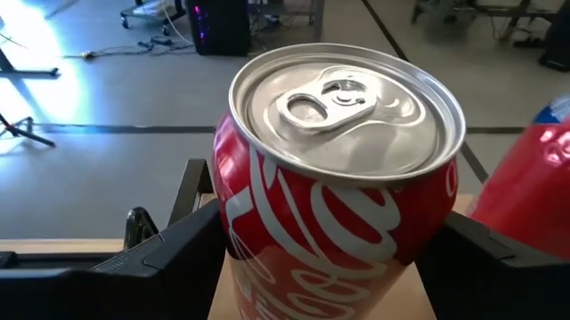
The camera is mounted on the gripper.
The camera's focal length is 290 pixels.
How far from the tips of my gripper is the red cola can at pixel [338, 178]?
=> 1.9in
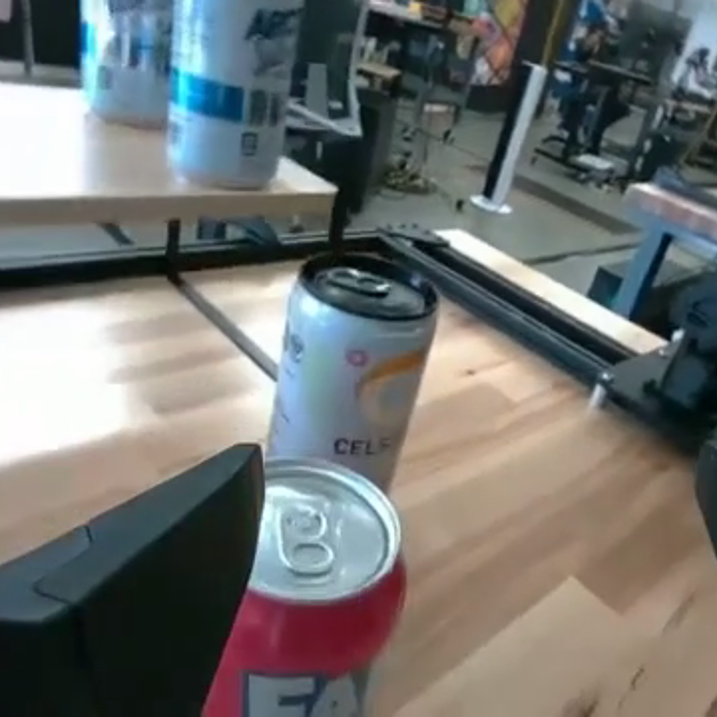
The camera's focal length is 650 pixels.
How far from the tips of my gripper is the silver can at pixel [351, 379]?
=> 5.1in
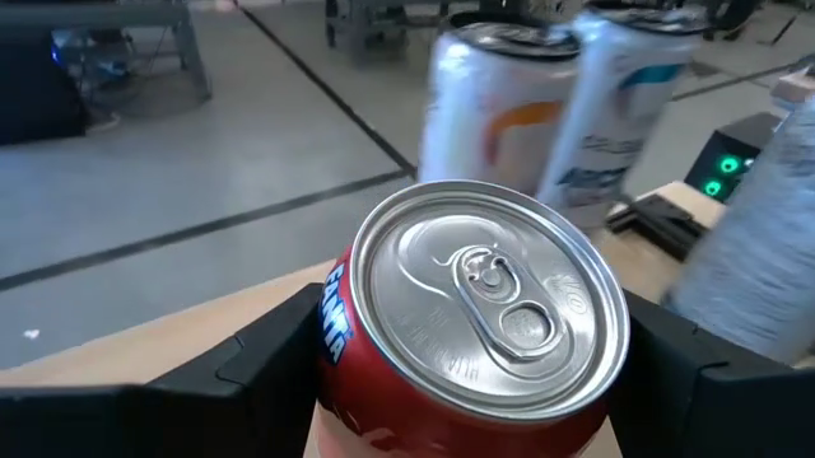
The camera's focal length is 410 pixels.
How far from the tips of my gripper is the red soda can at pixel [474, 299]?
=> 1.2in
